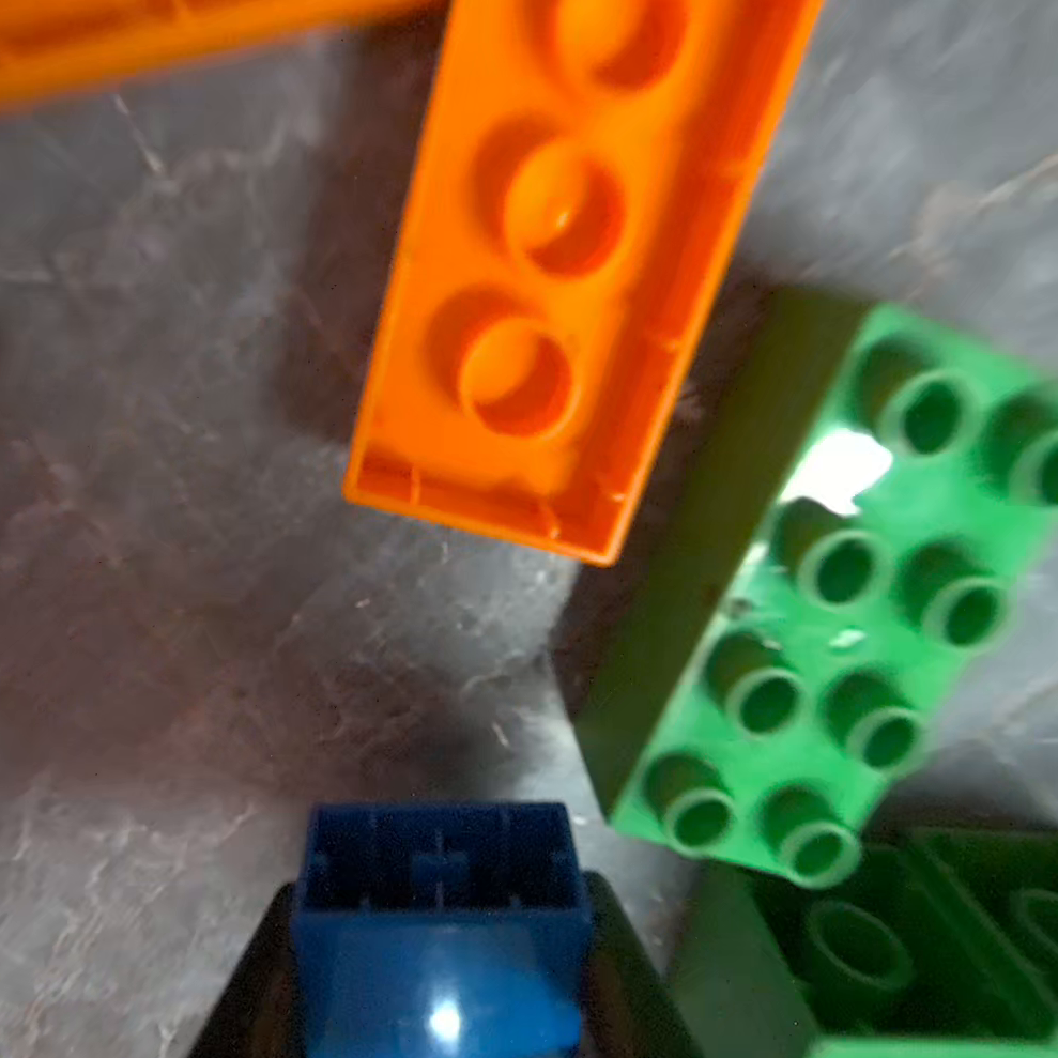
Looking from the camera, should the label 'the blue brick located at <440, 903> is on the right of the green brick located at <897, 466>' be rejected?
yes
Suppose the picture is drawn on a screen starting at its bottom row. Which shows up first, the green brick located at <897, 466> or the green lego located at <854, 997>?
the green lego
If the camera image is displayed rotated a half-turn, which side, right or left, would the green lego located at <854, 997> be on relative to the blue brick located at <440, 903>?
left
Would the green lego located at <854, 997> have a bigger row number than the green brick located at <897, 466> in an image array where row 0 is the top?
yes
